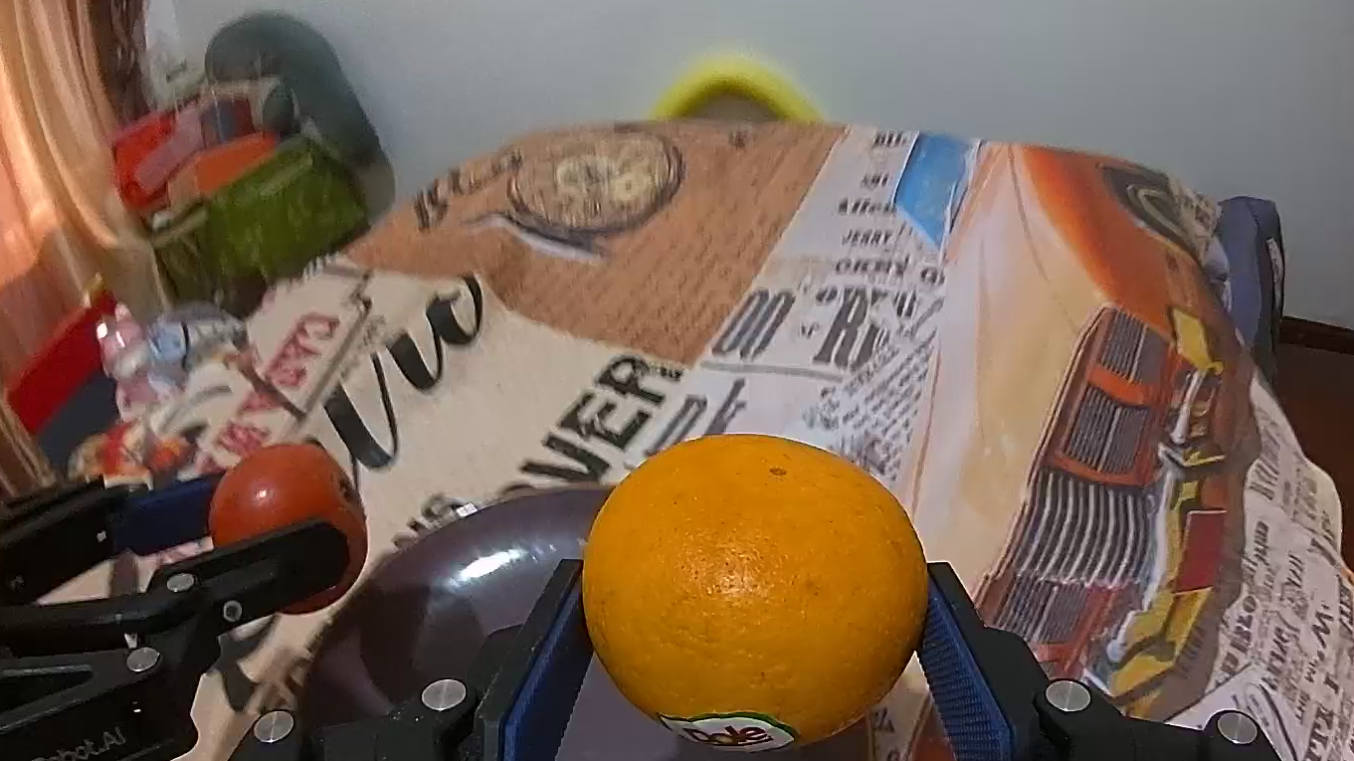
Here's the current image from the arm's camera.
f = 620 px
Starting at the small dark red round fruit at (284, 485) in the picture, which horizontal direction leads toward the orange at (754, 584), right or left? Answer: right
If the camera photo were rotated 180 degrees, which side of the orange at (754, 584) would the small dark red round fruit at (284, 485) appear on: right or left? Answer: right
